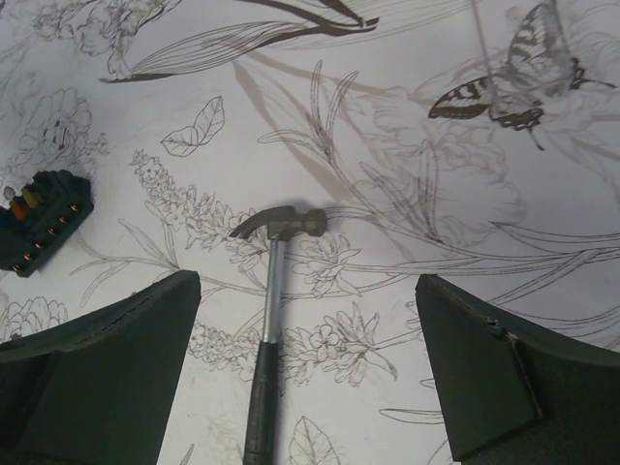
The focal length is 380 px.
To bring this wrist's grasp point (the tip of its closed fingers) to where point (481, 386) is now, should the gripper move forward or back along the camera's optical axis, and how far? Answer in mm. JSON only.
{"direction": "back", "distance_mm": 55}

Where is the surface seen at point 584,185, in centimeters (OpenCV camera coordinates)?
(14.0, -2.5, 19.4)

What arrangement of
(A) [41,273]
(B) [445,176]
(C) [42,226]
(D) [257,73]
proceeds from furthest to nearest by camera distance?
1. (A) [41,273]
2. (C) [42,226]
3. (D) [257,73]
4. (B) [445,176]

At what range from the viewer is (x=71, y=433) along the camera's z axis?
7.3cm

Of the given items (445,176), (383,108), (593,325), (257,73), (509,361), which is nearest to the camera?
(509,361)

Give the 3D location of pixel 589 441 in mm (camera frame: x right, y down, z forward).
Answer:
(45, 33, 61)

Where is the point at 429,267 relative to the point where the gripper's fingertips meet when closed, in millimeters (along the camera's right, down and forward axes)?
(73, 1, 70)

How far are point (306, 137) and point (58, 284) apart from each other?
266 mm

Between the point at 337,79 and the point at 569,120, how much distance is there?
14.2cm

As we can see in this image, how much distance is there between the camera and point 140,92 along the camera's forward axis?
341 mm

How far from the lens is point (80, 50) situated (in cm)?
38.8

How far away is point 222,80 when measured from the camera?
0.997 feet

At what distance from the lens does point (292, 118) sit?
27.2 cm

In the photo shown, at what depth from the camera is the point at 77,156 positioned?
0.362 meters

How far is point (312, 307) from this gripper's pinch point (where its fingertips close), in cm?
9.8

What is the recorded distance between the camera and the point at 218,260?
0.277m

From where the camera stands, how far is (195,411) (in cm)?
26.5

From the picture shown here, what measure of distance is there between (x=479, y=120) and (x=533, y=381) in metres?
0.184

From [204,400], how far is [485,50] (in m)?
0.290

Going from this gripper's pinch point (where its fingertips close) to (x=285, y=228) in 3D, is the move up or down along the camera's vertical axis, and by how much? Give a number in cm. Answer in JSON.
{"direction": "up", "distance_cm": 2.2}

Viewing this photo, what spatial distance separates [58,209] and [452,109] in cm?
32.3

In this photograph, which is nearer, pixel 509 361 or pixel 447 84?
pixel 509 361

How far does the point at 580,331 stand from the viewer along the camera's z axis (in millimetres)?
185

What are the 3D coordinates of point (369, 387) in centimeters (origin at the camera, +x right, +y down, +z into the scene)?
(3.3, 8.9, 22.1)

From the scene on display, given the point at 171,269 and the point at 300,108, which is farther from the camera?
the point at 171,269

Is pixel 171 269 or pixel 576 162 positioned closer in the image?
pixel 576 162

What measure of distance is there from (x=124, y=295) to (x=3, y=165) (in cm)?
24.5
